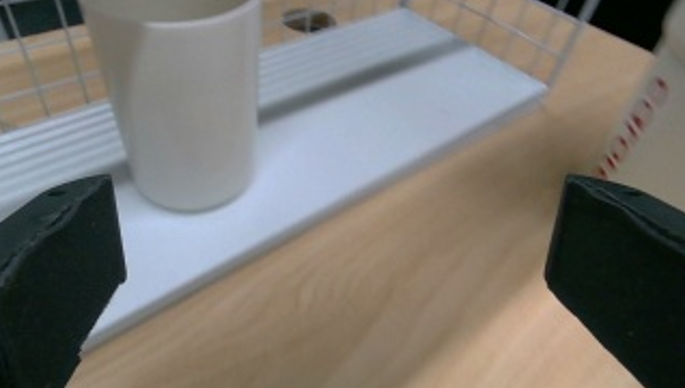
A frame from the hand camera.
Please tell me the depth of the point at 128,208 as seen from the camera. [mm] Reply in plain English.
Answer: Its depth is about 234 millimeters.
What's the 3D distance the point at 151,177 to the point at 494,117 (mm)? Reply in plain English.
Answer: Close to 237 millimeters.
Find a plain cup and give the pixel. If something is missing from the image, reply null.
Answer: 173,76
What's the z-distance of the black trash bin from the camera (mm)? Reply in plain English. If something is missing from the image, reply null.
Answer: null
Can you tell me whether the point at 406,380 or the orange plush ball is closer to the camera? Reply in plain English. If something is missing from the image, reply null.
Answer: null
